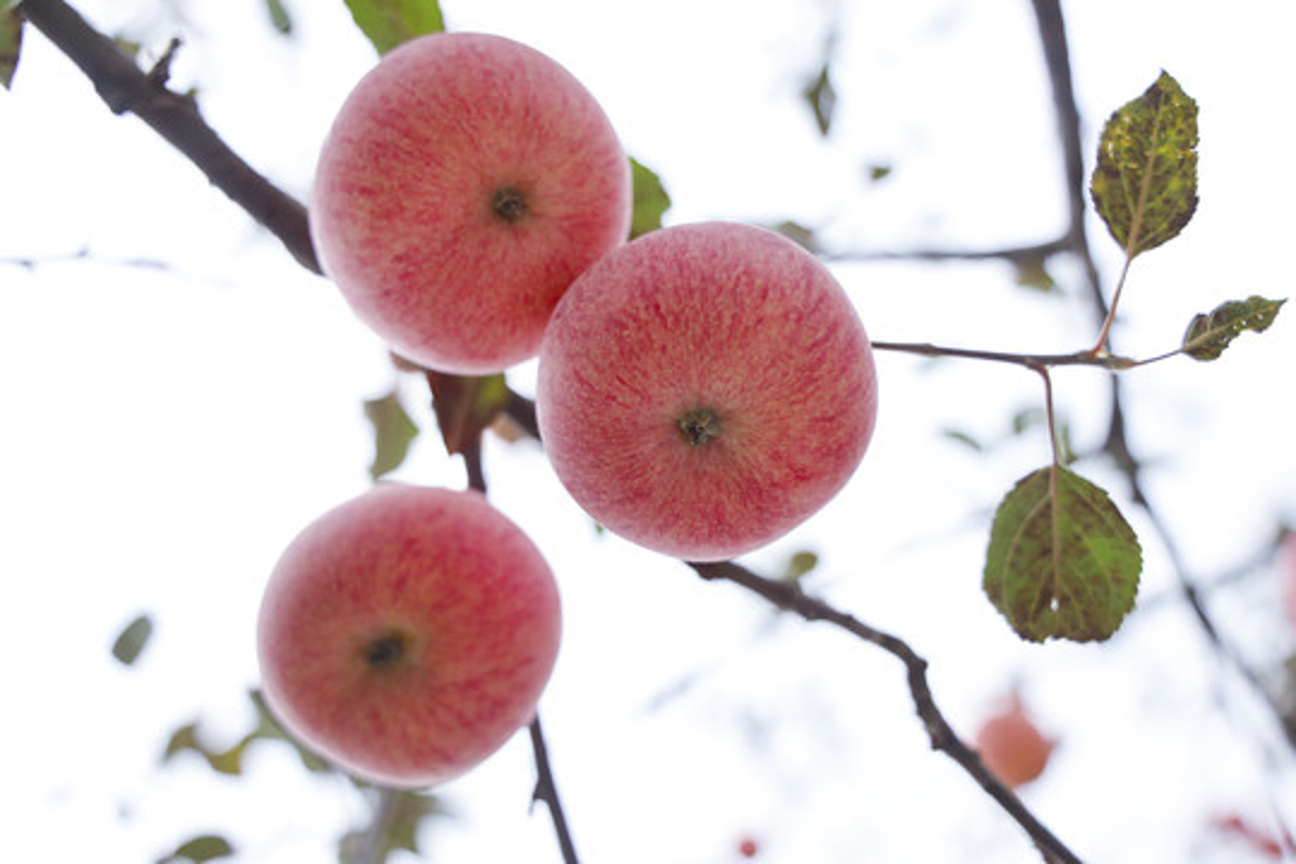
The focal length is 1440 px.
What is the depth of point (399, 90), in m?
0.320
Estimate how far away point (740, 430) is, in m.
0.309
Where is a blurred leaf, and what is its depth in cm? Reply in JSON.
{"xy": [1148, 169], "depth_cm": 31.8}
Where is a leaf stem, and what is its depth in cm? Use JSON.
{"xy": [1112, 313], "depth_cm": 32.9}
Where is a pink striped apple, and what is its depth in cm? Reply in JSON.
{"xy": [706, 390], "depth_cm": 30.6}
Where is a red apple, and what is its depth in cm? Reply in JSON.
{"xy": [466, 198], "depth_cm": 32.3}
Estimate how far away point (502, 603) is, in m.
0.344
